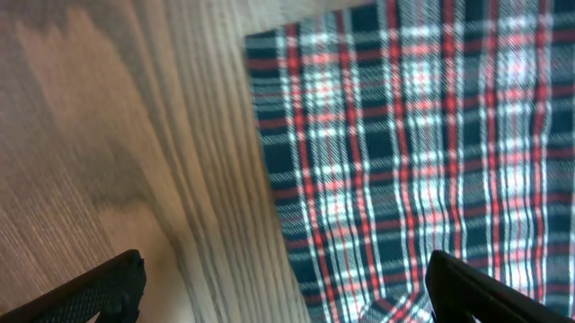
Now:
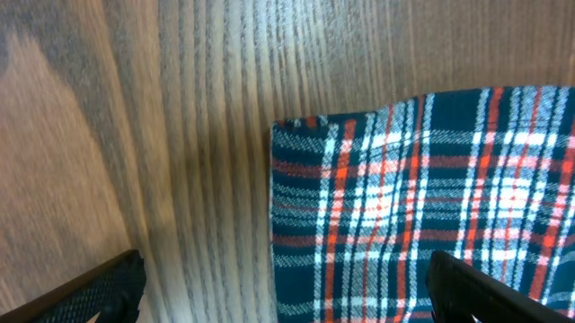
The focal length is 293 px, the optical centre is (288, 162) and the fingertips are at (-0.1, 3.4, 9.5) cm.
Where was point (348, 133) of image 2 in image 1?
[290, 32]
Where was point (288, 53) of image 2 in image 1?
out of view
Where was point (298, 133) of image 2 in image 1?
[259, 37]
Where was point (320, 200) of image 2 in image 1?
[282, 85]
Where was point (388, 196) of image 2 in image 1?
[331, 82]
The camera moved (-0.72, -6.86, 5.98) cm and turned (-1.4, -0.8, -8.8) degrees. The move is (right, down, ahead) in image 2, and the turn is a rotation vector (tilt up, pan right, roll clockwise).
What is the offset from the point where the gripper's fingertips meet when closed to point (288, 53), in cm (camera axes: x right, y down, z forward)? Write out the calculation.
In image 1: out of view, so can't triangulate
Estimated depth ≈ 12.3 cm
Right of the camera = (x − centre x) × depth ÷ focal length = (288 − 288) × 12.3 ÷ 293 = 0.0 cm
Down from the camera = (y − centre y) × depth ÷ focal length = (53 − 162) × 12.3 ÷ 293 = -4.6 cm
Offset = (right, down, depth) − fingertips = (0.0, -4.6, 12.3) − (-0.1, 3.4, 9.5) = (0.1, -8.0, 2.8) cm
Is that point where the fingertips would close? no
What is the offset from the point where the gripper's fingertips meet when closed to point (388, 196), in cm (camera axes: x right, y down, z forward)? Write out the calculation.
In image 1: (331, 82)
Lens distortion: small
Without the rotation = (331, 82) rotated by (1.4, 0.8, 8.8) degrees = (348, 82)
Shift in y = 82 − 196 = -114 px
Pixels from centre = 82 − 162 = -80 px
Depth = (focal length × move down − pixels from centre × move ahead) ÷ shift = (293 × (-6.86) − (-80) × 5.98) ÷ (-114) = (-2009.98 − (-478.4)) ÷ (-114) = -1531.58 ÷ (-114) = 13.4 cm
Right of the camera = (x − centre x) × depth ÷ focal length = (388 − 288) × 13.4 ÷ 293 = 4.6 cm
Down from the camera = (y − centre y) × depth ÷ focal length = (196 − 162) × 13.4 ÷ 293 = 1.6 cm
Offset = (right, down, depth) − fingertips = (4.6, 1.6, 13.4) − (-0.1, 3.4, 9.5) = (4.7, -1.8, 3.9) cm
Is that point where the fingertips would close? no
